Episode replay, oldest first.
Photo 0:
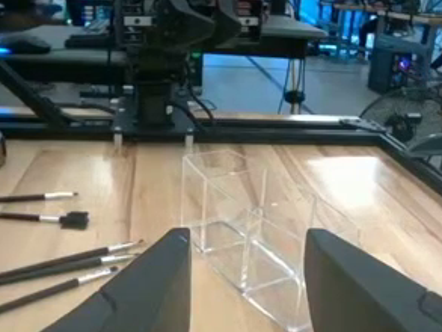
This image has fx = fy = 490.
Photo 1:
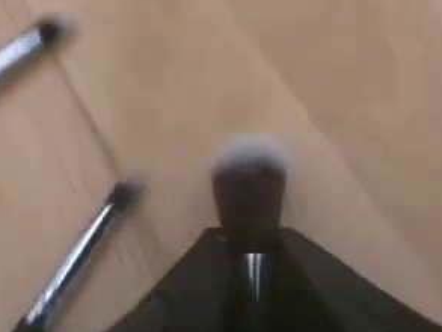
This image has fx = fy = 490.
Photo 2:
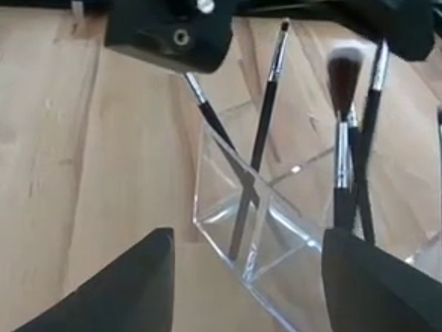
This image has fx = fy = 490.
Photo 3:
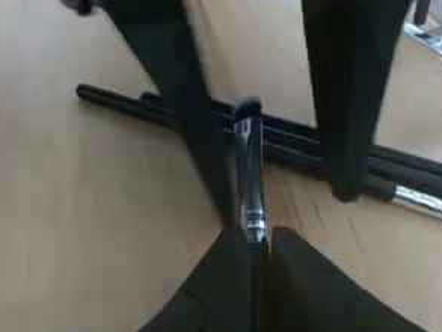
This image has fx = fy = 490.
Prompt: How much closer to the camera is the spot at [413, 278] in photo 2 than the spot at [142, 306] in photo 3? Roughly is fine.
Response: 35 millimeters

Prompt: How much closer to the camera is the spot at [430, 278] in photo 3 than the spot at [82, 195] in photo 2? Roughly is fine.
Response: 183 millimeters

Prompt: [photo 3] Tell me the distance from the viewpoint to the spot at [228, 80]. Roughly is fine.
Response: 181 millimeters

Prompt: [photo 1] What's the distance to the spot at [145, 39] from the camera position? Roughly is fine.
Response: 114 millimeters

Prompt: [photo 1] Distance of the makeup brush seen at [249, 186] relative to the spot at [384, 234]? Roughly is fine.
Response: 28 millimeters

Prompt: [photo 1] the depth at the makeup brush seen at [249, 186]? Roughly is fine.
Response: 100 millimeters

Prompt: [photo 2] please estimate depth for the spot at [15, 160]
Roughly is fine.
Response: 338 millimeters

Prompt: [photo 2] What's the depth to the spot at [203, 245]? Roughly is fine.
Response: 300 millimeters

